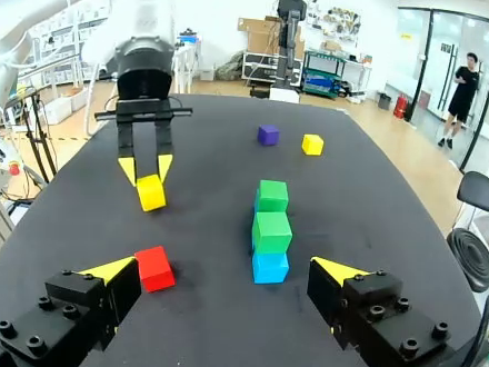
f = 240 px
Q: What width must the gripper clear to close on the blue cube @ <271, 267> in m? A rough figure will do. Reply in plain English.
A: 0.03 metres, roughly.
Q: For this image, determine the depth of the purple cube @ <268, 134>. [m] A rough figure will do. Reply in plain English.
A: Close to 0.44 metres.
